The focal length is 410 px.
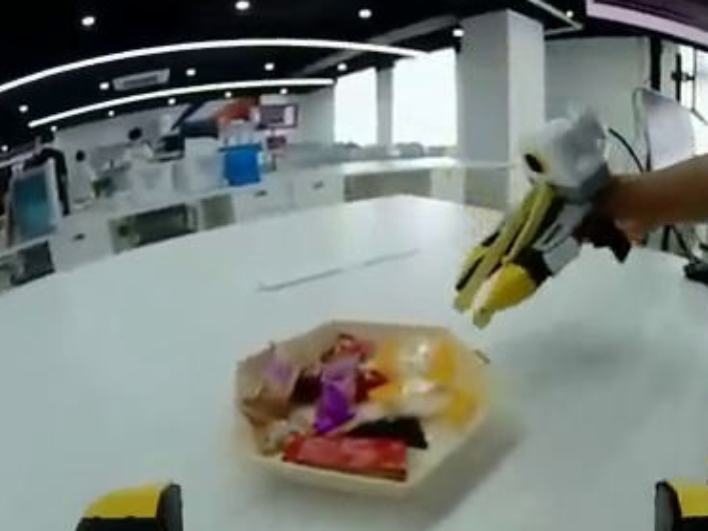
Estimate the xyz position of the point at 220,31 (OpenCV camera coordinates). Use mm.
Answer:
(-1836, -3069, 4445)

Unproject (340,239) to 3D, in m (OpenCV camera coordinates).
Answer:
(-0.029, -0.056, 0.874)

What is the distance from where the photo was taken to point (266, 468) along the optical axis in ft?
0.80

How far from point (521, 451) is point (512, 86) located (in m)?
4.52

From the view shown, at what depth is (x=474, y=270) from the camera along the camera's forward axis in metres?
0.37

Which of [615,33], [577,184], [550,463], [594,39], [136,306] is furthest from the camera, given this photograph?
[594,39]

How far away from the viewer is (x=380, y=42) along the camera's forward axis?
521.1cm

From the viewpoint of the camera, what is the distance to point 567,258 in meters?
0.31

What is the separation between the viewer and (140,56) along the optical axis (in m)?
4.55

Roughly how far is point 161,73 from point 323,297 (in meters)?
6.36

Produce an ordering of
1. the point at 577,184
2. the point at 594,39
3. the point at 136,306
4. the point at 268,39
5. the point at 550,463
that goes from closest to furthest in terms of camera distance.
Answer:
the point at 550,463, the point at 577,184, the point at 136,306, the point at 594,39, the point at 268,39

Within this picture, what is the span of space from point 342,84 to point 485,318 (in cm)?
615.3

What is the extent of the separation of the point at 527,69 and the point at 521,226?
4596 millimetres

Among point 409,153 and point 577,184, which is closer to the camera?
point 577,184

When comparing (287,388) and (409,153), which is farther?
(409,153)

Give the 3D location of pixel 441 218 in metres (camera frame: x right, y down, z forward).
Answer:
(0.226, -0.124, 1.033)

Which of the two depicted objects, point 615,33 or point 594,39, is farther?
point 594,39

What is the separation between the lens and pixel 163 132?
5852 millimetres

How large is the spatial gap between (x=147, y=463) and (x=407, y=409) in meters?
0.21

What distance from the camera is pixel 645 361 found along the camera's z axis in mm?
325

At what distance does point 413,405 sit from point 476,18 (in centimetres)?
505.0

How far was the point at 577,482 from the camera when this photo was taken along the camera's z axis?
0.20 meters

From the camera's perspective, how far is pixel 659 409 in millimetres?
253
